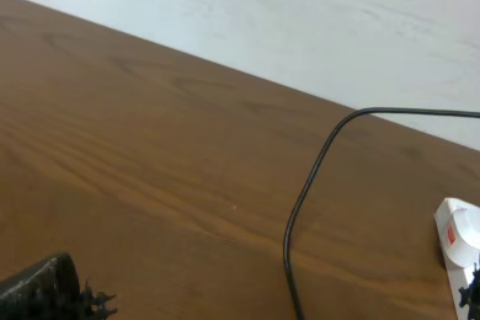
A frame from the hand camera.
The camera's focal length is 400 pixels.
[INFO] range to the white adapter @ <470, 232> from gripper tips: 286 millimetres
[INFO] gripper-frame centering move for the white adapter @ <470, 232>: 162 millimetres to the right / 132 millimetres down
